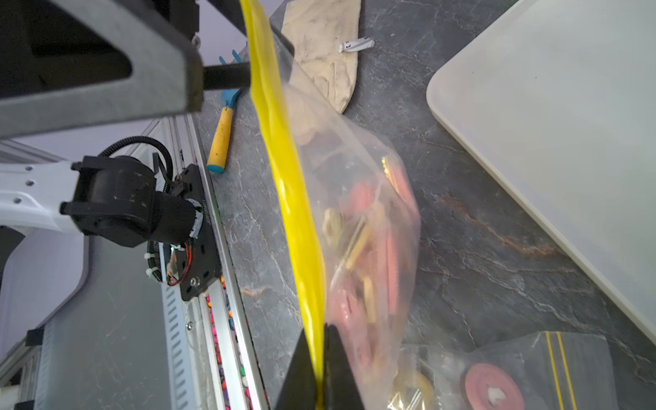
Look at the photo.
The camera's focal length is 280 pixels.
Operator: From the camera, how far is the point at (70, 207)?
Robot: It's roughly 10.6 inches from the lens.
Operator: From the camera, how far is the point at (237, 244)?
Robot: It's roughly 14.2 inches from the lens.
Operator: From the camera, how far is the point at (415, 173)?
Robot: It's roughly 10.5 inches from the lens.
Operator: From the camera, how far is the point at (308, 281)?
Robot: It's roughly 3.5 inches from the lens.
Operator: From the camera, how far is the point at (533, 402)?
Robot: It's roughly 7.5 inches from the lens.
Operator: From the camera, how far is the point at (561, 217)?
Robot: It's roughly 8.0 inches from the lens.
